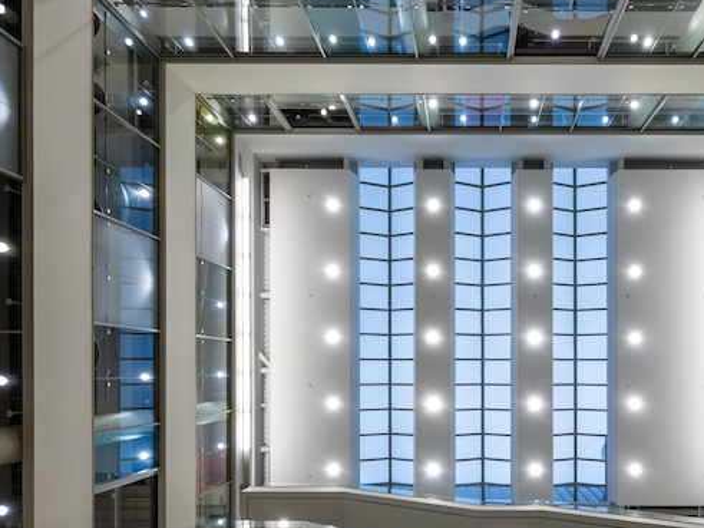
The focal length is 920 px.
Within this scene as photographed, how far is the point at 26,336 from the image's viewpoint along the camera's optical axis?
12090mm

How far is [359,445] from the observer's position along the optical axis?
77.7 ft

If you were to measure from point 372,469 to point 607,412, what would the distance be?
6.32 metres

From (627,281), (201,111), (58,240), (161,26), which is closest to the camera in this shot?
(58,240)

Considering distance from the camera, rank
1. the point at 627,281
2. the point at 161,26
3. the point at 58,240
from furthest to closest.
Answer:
the point at 627,281
the point at 161,26
the point at 58,240

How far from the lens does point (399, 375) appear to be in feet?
80.2

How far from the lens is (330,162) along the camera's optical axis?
77.1ft

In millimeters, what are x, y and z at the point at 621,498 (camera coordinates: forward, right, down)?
(22190, 6627, 5769)

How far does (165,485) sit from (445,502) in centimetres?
453

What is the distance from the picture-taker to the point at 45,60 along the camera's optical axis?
40.2 ft

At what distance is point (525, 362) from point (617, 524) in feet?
33.1

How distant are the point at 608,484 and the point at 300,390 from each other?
7.99 m

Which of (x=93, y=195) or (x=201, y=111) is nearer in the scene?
(x=93, y=195)

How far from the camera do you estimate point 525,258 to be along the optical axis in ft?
75.8

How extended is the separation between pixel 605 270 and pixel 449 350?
4596 millimetres

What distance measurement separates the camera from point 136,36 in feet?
49.6

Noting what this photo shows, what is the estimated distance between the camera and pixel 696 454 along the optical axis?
71.3ft

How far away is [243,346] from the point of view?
20.4 meters

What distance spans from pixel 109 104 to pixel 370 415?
42.4 feet

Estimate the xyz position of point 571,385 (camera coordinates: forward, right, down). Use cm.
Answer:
(2402, 583, 322)

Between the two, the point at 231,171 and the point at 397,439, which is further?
the point at 397,439

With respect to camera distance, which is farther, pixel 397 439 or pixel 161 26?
pixel 397 439

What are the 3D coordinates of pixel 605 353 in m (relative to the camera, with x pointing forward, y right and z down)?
(23.55, 6.65, 2.36)
